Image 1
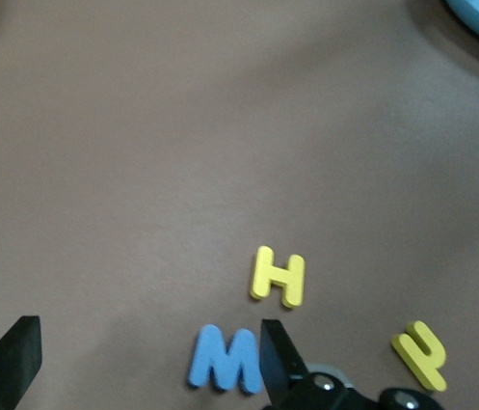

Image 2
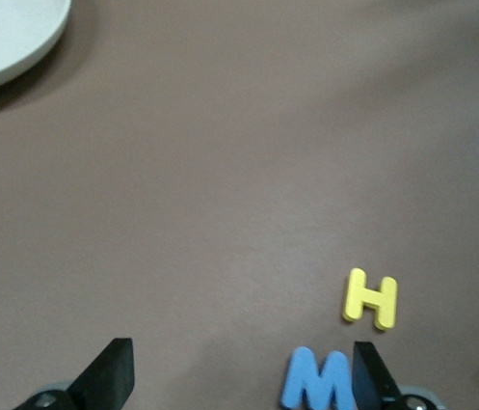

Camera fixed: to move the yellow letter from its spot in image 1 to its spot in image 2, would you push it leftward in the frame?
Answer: no
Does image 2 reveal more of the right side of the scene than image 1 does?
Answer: no
